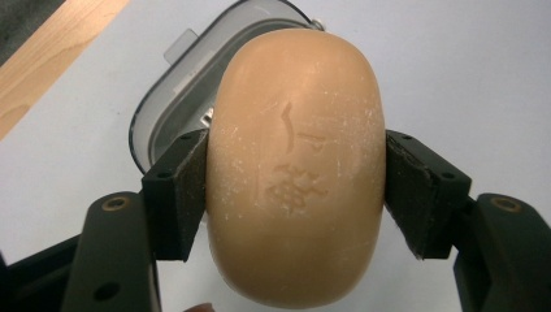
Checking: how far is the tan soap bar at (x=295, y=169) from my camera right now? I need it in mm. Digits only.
81
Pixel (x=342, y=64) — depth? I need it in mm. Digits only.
91
